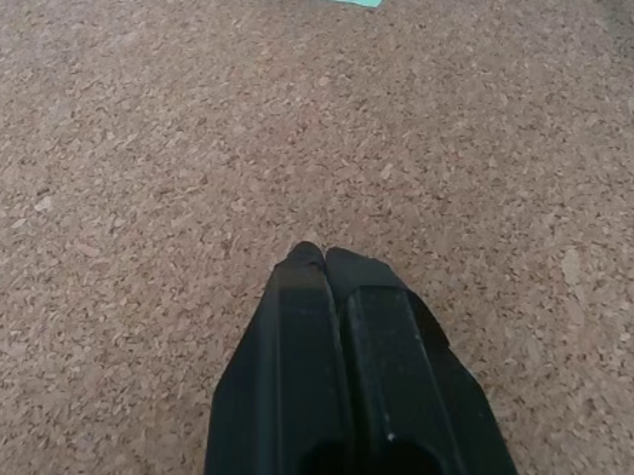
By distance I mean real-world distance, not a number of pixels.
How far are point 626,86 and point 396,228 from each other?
0.073 meters

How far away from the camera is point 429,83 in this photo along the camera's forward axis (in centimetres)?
14.4

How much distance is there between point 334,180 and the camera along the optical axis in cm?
12.5

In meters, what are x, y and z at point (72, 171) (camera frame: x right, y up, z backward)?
(-0.059, 0.016, -0.130)

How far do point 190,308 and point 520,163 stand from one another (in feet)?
0.254

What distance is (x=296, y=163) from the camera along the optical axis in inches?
5.05

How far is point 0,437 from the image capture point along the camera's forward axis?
0.091 metres

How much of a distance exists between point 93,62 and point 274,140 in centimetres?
6.6

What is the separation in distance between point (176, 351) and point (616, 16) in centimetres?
14.8

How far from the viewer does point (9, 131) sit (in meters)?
0.140

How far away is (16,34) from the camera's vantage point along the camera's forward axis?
6.66 inches

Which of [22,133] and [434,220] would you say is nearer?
[434,220]

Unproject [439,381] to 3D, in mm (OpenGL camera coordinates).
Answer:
(14, -17, -66)

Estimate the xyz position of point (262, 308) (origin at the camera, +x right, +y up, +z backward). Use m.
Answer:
(-0.008, -0.010, -0.081)

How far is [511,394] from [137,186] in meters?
0.088

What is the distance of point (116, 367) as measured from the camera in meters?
0.099

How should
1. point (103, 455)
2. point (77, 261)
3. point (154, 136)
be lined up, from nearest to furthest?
point (103, 455) < point (77, 261) < point (154, 136)

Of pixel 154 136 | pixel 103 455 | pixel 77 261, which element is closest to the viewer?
pixel 103 455

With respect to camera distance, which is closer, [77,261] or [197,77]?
[77,261]

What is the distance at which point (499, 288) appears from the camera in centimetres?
10.7

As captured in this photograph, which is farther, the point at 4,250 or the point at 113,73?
the point at 113,73

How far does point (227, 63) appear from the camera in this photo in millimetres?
153
